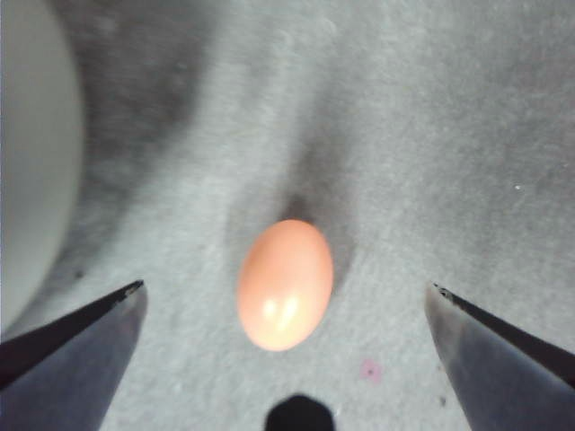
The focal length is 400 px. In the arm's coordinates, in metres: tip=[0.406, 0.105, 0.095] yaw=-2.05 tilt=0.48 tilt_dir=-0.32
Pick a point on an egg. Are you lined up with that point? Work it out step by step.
Egg: at (286, 274)
Spot straight below the gripper: (300, 284)
Offset right in the image ≈ -0.007 m
Offset up in the image ≈ 0.004 m
Image right, in the arm's axes = (cos(yaw), sin(yaw)) = (cos(-2.05), sin(-2.05)) = (-0.461, -0.887)
Image up, in the arm's axes = (-sin(yaw), cos(yaw)) = (0.887, -0.461)
Move = offset right × image right + offset up × image up = -0.007 × (-0.461, -0.887) + 0.004 × (0.887, -0.461) = (0.007, 0.004) m
Goal = tip + move = (0.406, 0.105) + (0.007, 0.004) = (0.413, 0.109) m
Length of the move = √(0.007² + 0.004²) = 0.008 m
Lined up (within 0.02 m)? 0.008 < 0.02, so yes
